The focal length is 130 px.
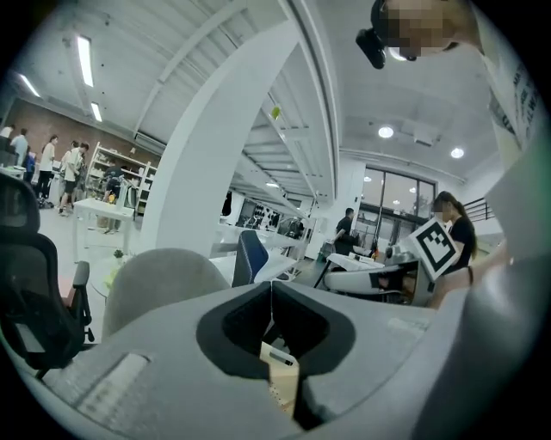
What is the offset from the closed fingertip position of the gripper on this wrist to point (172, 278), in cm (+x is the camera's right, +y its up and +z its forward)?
(-24.7, -8.9, 13.6)

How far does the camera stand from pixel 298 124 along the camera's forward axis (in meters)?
1.860

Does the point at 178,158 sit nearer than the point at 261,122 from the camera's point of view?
Yes

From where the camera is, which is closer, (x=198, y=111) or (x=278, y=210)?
(x=198, y=111)

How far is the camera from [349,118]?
12.215 feet

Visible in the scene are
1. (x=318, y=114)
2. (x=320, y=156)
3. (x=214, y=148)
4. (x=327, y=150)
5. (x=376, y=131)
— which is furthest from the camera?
(x=376, y=131)

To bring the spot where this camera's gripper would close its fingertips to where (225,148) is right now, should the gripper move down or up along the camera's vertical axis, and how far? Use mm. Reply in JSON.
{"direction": "up", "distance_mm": 303}

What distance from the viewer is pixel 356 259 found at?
5.362 feet

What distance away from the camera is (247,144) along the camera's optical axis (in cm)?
115.5

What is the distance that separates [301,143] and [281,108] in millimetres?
876

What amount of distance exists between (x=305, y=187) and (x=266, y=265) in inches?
48.82

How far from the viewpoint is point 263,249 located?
0.899 m

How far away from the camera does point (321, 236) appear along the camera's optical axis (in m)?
4.636

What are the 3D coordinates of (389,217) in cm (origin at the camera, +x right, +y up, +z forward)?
(460.8, 2.1, 415.1)

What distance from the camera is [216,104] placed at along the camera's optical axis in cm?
32.3

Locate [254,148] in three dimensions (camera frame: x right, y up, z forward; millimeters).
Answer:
(-189, 701, 1193)

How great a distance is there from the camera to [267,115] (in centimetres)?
67.3

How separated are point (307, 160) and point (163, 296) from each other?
130.54 inches

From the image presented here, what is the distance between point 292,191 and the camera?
232.5 cm

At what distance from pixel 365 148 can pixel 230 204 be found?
586.6 cm

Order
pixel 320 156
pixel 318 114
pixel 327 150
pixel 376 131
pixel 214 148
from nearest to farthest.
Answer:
1. pixel 214 148
2. pixel 318 114
3. pixel 327 150
4. pixel 320 156
5. pixel 376 131

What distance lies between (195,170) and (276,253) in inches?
88.85

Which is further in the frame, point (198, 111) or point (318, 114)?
point (318, 114)

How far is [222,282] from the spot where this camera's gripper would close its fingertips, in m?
0.305

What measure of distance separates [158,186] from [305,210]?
5.135 meters

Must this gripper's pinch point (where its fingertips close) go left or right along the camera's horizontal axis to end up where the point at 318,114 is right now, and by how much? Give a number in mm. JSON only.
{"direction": "right", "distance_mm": 543}

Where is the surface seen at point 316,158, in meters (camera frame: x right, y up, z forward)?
(0.983, 1.376, 2.741)
